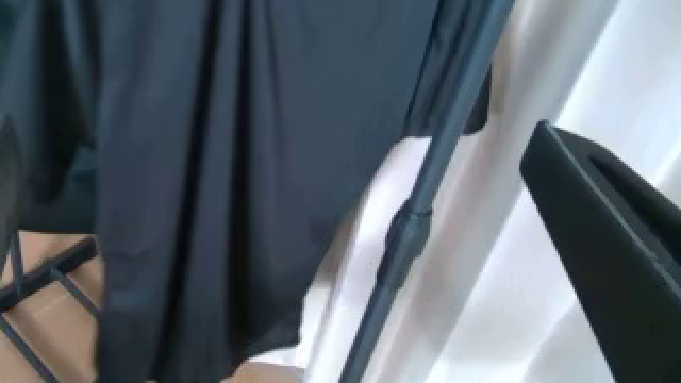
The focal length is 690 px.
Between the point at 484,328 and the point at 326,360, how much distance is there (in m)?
0.34

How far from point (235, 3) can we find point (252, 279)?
32.5 cm

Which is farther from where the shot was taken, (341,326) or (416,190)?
(341,326)

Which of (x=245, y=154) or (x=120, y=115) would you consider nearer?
(x=120, y=115)

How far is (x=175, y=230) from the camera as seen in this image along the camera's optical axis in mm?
619

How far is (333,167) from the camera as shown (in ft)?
2.21

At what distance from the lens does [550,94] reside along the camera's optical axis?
74.0 centimetres

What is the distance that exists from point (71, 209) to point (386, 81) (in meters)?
0.35

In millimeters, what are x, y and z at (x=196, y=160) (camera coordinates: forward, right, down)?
(600, -129, -28)

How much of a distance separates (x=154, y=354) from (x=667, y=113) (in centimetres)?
58.0

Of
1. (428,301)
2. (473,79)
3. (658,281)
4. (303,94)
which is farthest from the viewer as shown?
(428,301)

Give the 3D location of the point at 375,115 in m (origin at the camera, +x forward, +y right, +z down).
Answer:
(0.654, 0.031, -0.071)

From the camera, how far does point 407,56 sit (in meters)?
0.63

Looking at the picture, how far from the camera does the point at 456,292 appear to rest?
95.4 cm

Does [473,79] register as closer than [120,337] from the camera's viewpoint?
Yes

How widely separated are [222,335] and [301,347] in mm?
628

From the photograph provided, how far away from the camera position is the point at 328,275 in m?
1.16

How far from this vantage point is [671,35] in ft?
2.21

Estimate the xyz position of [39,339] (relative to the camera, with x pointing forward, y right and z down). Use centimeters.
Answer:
(131.9, -61.5, 30.5)

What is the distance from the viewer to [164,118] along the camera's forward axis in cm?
54.5

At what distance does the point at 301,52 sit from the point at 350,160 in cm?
13.5

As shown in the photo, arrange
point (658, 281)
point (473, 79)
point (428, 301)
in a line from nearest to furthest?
point (658, 281), point (473, 79), point (428, 301)

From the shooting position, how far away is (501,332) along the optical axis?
986 mm
